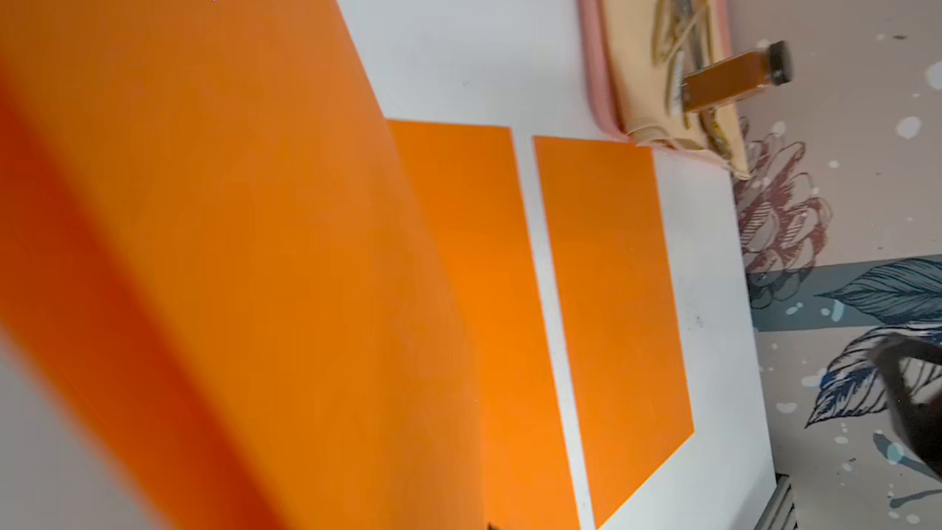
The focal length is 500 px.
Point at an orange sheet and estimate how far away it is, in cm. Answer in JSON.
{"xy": [599, 178], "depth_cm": 44.8}
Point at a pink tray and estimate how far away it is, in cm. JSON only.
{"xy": [599, 77], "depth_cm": 44.9}
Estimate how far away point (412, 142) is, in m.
0.30
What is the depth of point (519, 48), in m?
0.38
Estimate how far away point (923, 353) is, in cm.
28.1
